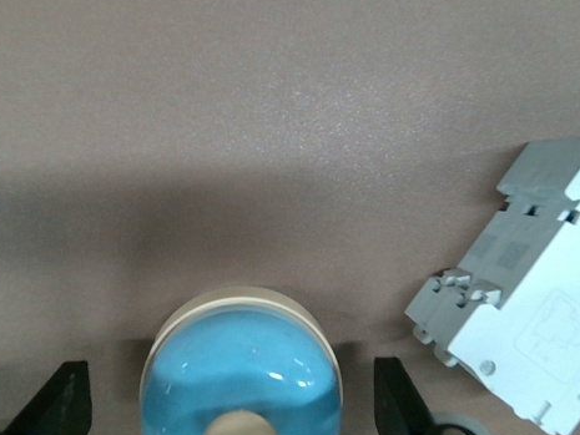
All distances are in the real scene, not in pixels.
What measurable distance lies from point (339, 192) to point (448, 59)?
0.185 ft

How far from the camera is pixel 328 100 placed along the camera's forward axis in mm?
155

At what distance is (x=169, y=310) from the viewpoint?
0.512 ft

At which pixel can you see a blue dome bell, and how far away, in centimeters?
[242,398], 12.6 centimeters

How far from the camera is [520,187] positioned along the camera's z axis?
5.97 inches

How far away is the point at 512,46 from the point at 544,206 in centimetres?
5.5

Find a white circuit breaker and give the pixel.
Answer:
(560, 291)

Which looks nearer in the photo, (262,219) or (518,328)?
(518,328)

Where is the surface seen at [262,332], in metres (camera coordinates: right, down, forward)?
(-0.008, 0.031, 0.131)

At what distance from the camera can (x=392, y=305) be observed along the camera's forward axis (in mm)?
164

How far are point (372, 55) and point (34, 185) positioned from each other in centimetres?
11.6

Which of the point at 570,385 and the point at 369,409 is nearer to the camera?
the point at 570,385

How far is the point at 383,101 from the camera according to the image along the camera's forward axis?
0.16 meters

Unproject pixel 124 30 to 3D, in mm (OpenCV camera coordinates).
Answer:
(-52, -59, 146)

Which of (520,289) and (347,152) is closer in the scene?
(520,289)

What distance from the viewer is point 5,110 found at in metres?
0.14

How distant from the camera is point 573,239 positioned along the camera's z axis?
13.2 centimetres

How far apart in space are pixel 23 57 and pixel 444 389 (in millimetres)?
175

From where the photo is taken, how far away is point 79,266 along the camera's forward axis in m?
0.15
